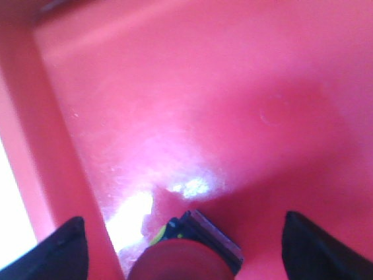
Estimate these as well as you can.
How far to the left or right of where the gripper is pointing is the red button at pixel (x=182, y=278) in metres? left 0.003 metres
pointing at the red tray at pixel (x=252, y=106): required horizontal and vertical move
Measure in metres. right 0.034 metres; up 0.031 metres
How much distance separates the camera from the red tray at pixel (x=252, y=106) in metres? roughly 0.177 metres
